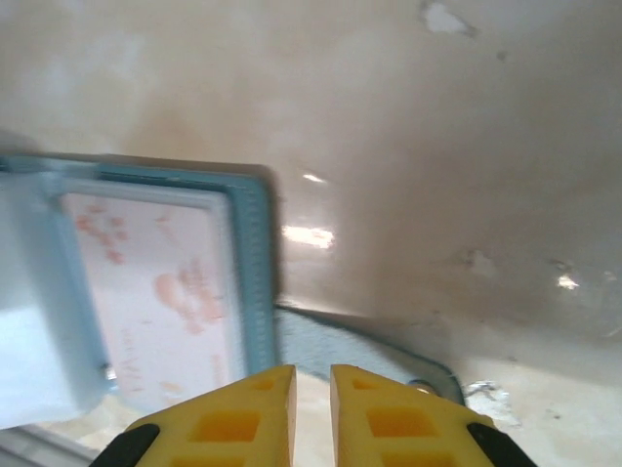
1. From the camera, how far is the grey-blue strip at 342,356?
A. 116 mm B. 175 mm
A
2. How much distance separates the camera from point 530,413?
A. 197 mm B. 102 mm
B
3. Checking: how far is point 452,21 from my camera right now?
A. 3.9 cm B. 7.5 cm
B
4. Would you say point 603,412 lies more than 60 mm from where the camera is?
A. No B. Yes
B
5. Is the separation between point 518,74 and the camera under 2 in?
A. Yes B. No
B
